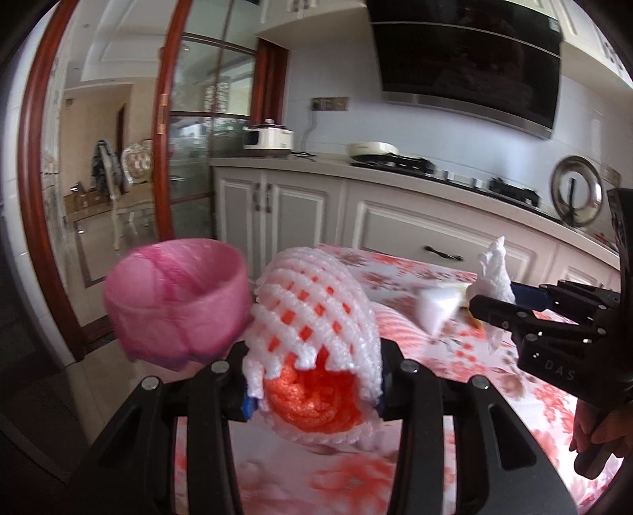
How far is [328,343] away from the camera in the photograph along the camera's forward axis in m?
0.076

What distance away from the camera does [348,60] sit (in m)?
1.091

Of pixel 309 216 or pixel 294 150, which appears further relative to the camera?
pixel 294 150

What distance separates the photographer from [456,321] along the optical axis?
1.216 feet

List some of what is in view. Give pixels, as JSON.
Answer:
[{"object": "pink-lined trash bin", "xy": [174, 301]}, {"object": "glass door", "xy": [190, 159]}]

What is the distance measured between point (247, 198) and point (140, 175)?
2.723 m

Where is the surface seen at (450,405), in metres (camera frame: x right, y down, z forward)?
(0.047, 0.050, 0.065)

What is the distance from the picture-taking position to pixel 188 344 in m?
0.268

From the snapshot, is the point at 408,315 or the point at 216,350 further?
the point at 408,315

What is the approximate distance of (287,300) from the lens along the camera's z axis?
3.37 inches

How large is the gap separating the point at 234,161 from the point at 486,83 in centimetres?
123.2

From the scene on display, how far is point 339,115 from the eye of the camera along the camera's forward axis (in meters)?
1.267

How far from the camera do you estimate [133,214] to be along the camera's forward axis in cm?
257.2

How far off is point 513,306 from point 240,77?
1.758 meters

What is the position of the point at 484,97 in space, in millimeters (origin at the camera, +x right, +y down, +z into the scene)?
(755, -731, 706)

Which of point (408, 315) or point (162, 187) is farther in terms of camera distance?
point (162, 187)

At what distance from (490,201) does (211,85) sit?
1.504 meters

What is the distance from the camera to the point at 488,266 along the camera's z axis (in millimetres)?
136
